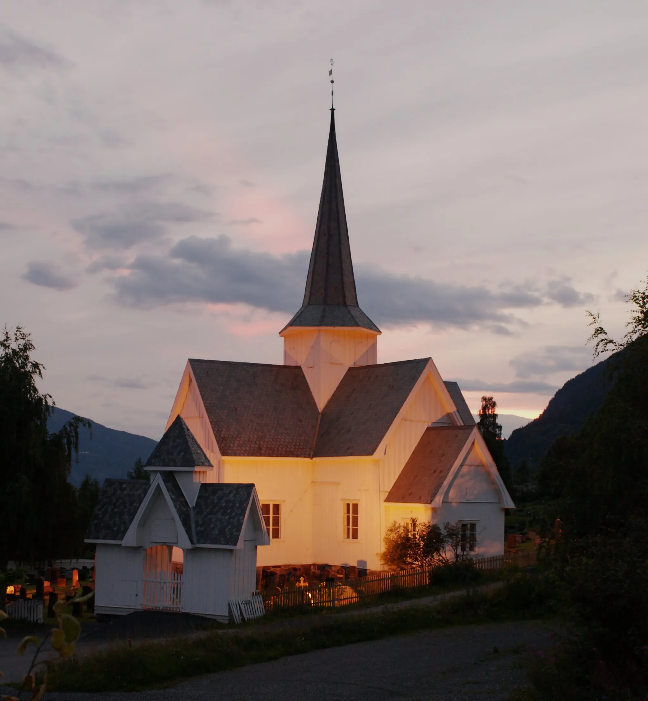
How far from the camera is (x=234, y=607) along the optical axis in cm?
2223

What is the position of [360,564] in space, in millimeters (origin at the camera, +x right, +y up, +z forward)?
(1292, -7508, 29531)

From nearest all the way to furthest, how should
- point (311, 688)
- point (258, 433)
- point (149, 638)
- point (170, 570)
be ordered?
point (311, 688)
point (149, 638)
point (170, 570)
point (258, 433)

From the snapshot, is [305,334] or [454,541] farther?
[305,334]

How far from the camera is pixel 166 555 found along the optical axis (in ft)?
84.2

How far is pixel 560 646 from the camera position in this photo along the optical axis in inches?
558

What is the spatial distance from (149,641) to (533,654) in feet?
29.5

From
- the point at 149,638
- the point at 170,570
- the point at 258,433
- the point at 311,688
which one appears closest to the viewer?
the point at 311,688

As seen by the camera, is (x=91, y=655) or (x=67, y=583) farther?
(x=67, y=583)

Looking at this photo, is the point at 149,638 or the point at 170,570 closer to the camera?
the point at 149,638

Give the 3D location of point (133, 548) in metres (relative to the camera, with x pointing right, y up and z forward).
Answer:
(-5.50, -5.71, 24.33)

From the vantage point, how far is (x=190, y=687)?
51.7 feet

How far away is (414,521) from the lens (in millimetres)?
27984

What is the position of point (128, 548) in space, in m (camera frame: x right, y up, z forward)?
(-5.66, -5.71, 24.38)

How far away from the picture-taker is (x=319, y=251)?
37250 mm

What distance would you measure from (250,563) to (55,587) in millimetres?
10847

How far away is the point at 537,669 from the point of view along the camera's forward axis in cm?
1326

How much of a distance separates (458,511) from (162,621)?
11400 millimetres

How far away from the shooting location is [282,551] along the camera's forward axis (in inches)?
1200

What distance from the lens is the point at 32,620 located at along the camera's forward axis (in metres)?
24.3

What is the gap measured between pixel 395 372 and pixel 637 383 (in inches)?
635

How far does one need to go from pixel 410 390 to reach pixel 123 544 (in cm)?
1195

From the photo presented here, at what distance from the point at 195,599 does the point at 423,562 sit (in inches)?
318
